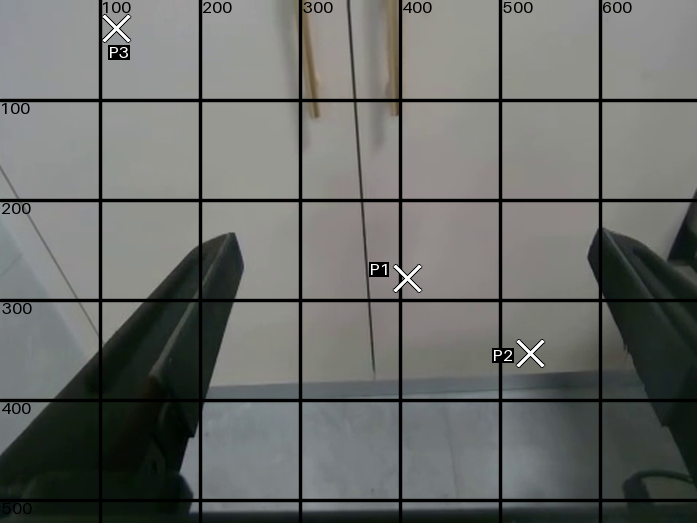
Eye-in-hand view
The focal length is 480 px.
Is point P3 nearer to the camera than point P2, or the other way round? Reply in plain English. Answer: It looks like point P3 is nearer.
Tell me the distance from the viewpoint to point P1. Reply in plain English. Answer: Its depth is about 0.627 metres.
